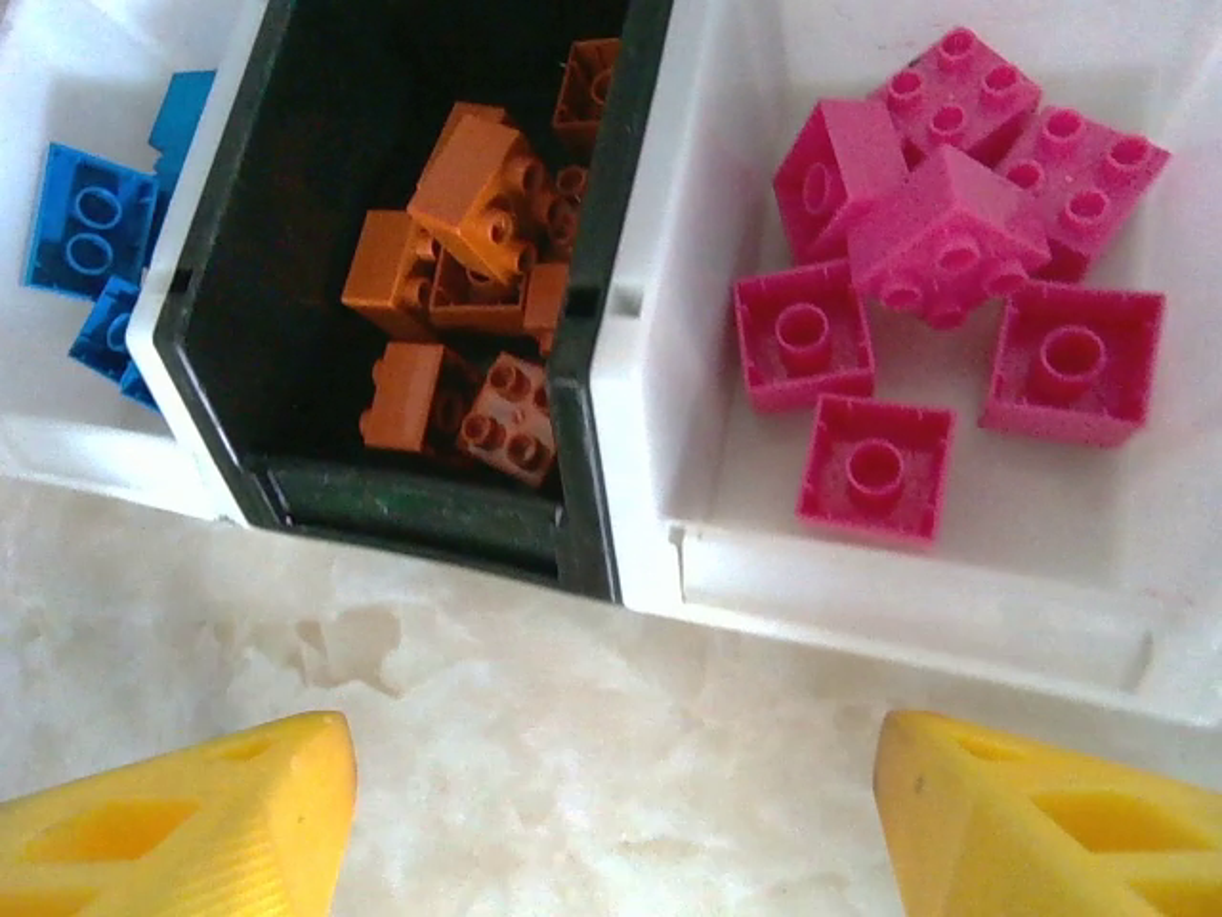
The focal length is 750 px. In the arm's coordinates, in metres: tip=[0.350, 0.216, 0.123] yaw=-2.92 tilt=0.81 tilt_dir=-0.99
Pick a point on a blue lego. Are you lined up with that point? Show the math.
Blue lego: at (96, 209)
Where the gripper would land, going straight down: (763, 722)
Error right in the image ≈ -0.210 m
Error up in the image ≈ 0.170 m
Image right, in the arm's axes = (cos(yaw), sin(yaw)) = (cos(-2.92), sin(-2.92)) = (-0.976, -0.220)
Image up, in the arm's axes = (-sin(yaw), cos(yaw)) = (0.220, -0.976)
Move = error right * image right + error up * image up = -0.210 * (-0.976, -0.220) + 0.170 * (0.220, -0.976) = (0.242, -0.120) m
Target = tip + move = (0.350, 0.216) + (0.242, -0.120) = (0.592, 0.096) m
Distance to move = sqrt(0.242^2 + (-0.120)^2) = 0.270 m
Lined up (within 0.02 m)? 0.270 >= 0.02, so no
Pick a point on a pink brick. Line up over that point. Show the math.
Pink brick: at (1089, 172)
Where the gripper would land, going straight down: (763, 722)
Error right in the image ≈ 0.091 m
Error up in the image ≈ 0.126 m
Image right, in the arm's axes = (cos(yaw), sin(yaw)) = (cos(-2.92), sin(-2.92)) = (-0.976, -0.220)
Image up, in the arm's axes = (-sin(yaw), cos(yaw)) = (0.220, -0.976)
Move = error right * image right + error up * image up = 0.091 * (-0.976, -0.220) + 0.126 * (0.220, -0.976) = (-0.061, -0.143) m
Target = tip + move = (0.350, 0.216) + (-0.061, -0.143) = (0.289, 0.073) m
Distance to move = sqrt((-0.061)^2 + (-0.143)^2) = 0.155 m
Lined up before the move (within 0.02 m)? 0.155 >= 0.02, so no
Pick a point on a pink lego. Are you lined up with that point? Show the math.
Pink lego: at (1075, 348)
Where the gripper would land, going straight down: (763, 722)
Error right in the image ≈ 0.081 m
Error up in the image ≈ 0.083 m
Image right, in the arm's axes = (cos(yaw), sin(yaw)) = (cos(-2.92), sin(-2.92)) = (-0.976, -0.220)
Image up, in the arm's axes = (-sin(yaw), cos(yaw)) = (0.220, -0.976)
Move = error right * image right + error up * image up = 0.081 * (-0.976, -0.220) + 0.083 * (0.220, -0.976) = (-0.061, -0.099) m
Target = tip + move = (0.350, 0.216) + (-0.061, -0.099) = (0.289, 0.117) m
Distance to move = sqrt((-0.061)^2 + (-0.099)^2) = 0.116 m
Lined up (within 0.02 m)? 0.116 >= 0.02, so no
